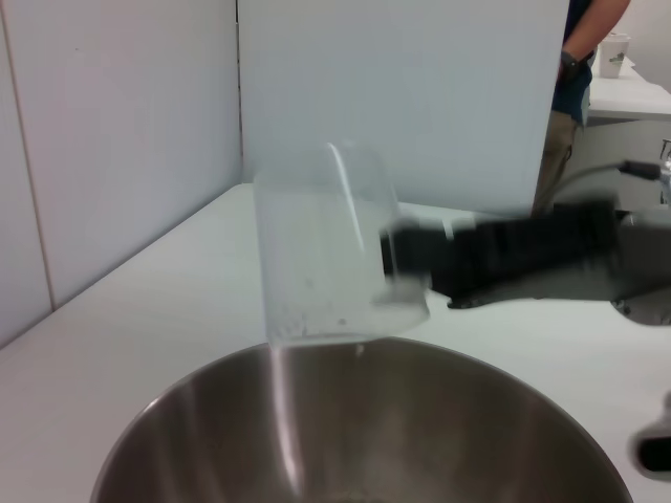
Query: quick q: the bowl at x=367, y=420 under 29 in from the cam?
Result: yes
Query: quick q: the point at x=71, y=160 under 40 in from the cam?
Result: yes
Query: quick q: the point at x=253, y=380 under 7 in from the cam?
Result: no
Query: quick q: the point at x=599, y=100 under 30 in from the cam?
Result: no
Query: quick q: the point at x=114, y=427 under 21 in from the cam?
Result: yes
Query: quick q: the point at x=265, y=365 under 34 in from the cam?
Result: yes
